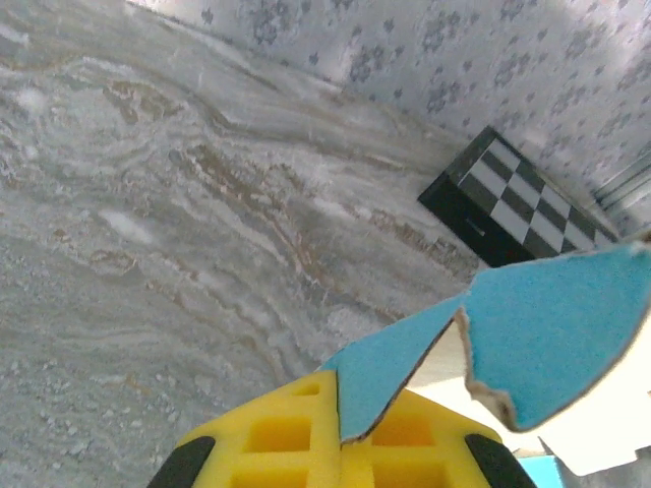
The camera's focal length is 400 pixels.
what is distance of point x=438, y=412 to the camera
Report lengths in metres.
0.070 m

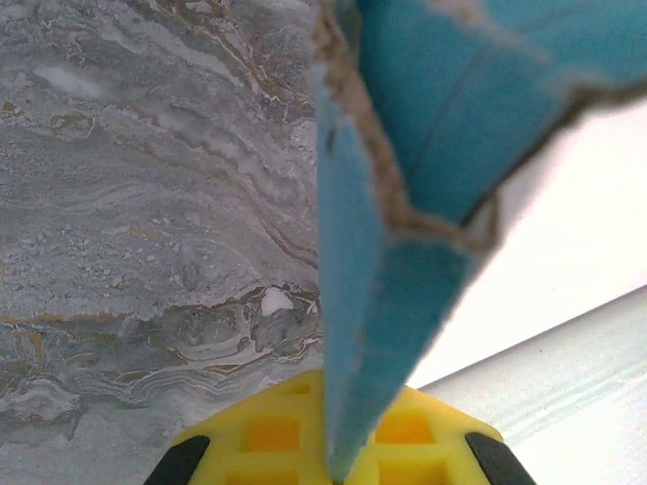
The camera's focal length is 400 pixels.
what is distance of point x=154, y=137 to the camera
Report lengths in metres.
0.245 m

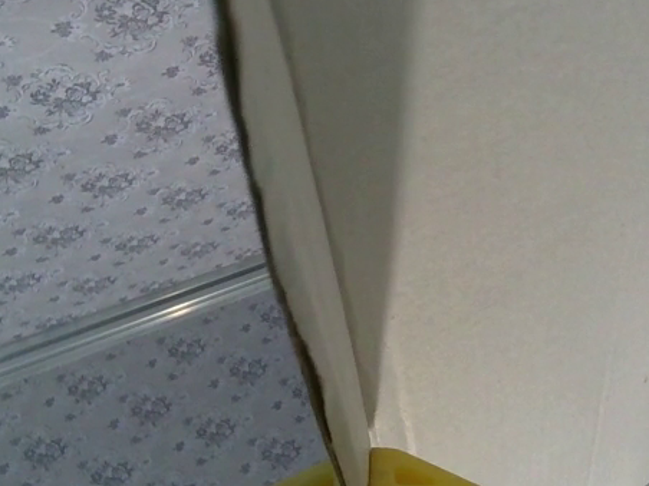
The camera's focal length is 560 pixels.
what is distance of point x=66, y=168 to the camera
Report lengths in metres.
0.513 m

